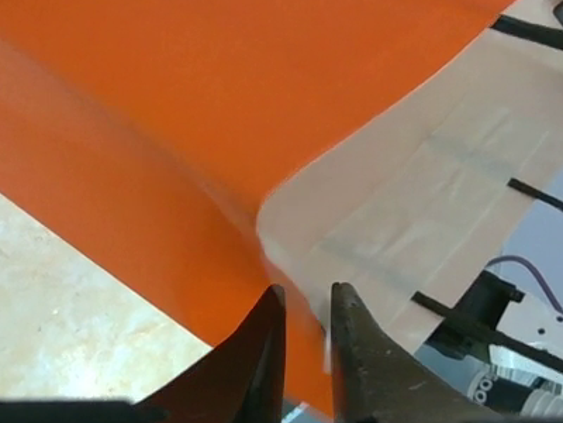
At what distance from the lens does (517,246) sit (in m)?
0.908

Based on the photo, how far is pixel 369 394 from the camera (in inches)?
3.15

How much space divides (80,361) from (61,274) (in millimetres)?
69

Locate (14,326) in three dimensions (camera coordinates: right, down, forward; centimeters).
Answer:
(-16.2, 7.0, 37.5)

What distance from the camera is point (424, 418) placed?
0.071 m

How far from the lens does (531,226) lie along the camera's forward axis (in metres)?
0.879

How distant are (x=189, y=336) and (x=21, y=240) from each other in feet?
0.556

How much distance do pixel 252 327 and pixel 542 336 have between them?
1.672 ft

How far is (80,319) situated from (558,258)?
706 mm

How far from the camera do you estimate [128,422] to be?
33 millimetres

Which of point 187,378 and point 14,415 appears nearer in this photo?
point 14,415

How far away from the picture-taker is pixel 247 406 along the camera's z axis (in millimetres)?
77

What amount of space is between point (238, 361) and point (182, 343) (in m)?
0.404

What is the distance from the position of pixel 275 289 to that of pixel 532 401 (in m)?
0.906

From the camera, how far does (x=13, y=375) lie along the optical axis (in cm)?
38.4

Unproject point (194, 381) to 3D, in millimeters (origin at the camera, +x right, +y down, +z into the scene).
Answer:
(-12, 24, 87)

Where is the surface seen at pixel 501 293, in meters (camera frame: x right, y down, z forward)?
(0.213, 0.080, 0.578)

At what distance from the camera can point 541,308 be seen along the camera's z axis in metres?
0.560

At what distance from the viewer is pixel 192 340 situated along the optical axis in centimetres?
49.0
